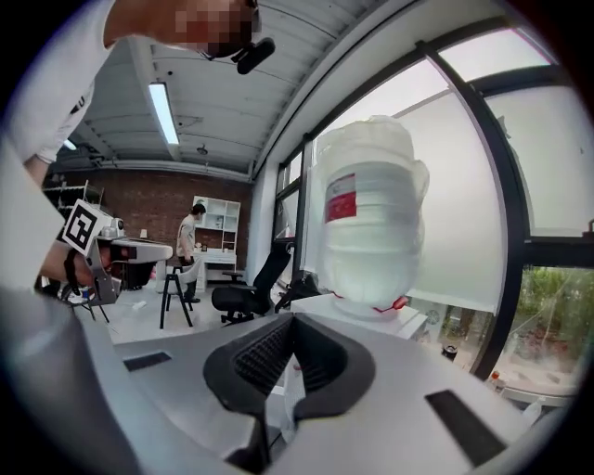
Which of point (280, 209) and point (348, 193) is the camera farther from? point (280, 209)
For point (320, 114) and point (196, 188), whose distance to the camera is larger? point (196, 188)
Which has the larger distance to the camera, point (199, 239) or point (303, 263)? point (199, 239)
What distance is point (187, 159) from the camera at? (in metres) 2.52
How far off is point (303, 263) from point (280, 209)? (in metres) 1.22
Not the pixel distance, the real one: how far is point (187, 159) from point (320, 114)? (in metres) 3.10
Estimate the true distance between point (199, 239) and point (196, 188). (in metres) 1.18
